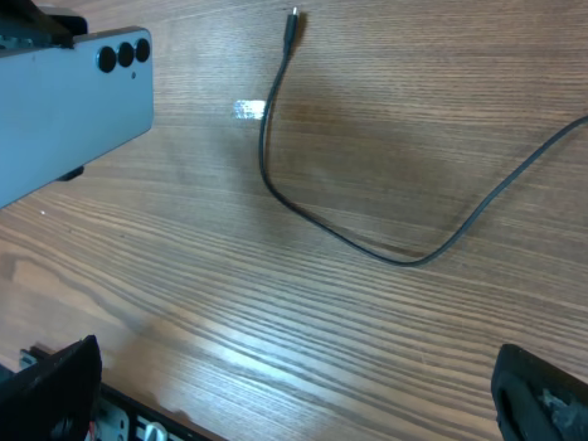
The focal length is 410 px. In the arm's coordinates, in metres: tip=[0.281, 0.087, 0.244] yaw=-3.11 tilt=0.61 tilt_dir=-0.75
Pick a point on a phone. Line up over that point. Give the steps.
Phone: pixel (14, 114)
Spot straight below the gripper: (443, 255)
Error right in the picture ≈ -0.157 m
Error up in the picture ≈ 0.078 m
Picture right, in the arm's axes = (cos(yaw), sin(yaw)) = (cos(-3.11), sin(-3.11)) = (-1.000, -0.032)
Picture up, in the arm's axes = (-sin(yaw), cos(yaw)) = (0.032, -1.000)
Move = error right · picture right + error up · picture up = -0.157 · (-1.000, -0.032) + 0.078 · (0.032, -1.000) = (0.159, -0.073) m
New position = tip + move = (0.281, 0.087) + (0.159, -0.073) = (0.440, 0.014) m
Distance to move = √(0.159² + (-0.073)²) = 0.175 m
Lined up before moving (within 0.02 m)? 0.175 ≥ 0.02, so no
